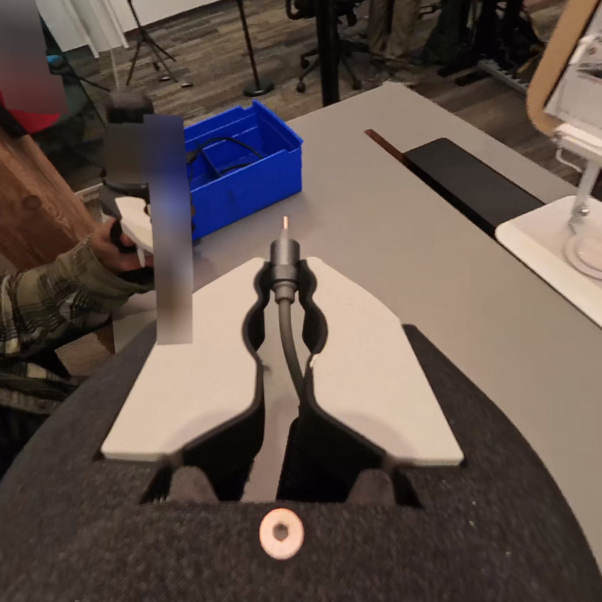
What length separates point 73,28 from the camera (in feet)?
12.242

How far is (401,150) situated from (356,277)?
33.3 cm

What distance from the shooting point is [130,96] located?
334 millimetres

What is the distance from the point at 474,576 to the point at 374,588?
0.013 metres

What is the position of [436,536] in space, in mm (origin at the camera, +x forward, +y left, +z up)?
(51, -19, -33)

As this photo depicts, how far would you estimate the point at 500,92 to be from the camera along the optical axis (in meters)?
2.163

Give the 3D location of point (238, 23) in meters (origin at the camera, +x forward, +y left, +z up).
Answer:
(3.774, 0.705, 3.080)

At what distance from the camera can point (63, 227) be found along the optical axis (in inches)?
31.69

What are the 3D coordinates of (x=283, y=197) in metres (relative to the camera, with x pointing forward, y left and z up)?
(0.658, 0.034, 0.197)

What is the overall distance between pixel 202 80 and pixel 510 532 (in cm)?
363.6

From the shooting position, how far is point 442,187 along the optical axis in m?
0.627

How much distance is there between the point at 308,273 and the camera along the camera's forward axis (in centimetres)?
11.7

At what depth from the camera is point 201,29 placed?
3.827 m

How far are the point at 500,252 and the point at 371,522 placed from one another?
558mm

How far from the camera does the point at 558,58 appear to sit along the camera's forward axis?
1.325 feet

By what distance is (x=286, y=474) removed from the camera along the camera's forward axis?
39.0 centimetres
